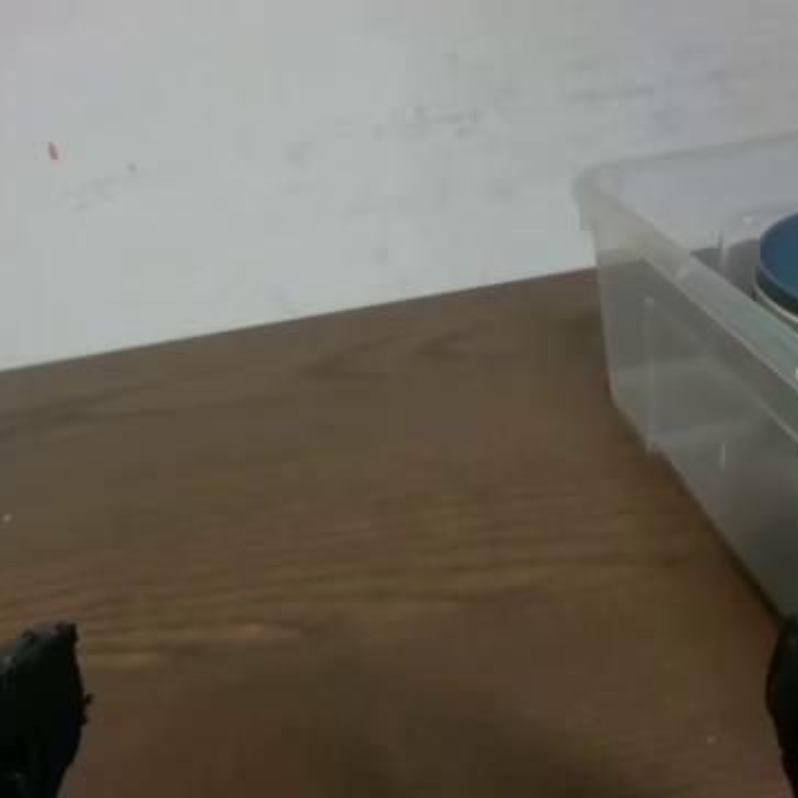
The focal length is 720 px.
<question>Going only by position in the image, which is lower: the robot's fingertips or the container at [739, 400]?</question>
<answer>the robot's fingertips</answer>
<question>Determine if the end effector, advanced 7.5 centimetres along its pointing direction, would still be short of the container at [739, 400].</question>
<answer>yes</answer>
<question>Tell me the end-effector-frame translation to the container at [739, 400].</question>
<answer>right by 12.2 centimetres, down by 4.5 centimetres and forward by 16.9 centimetres</answer>
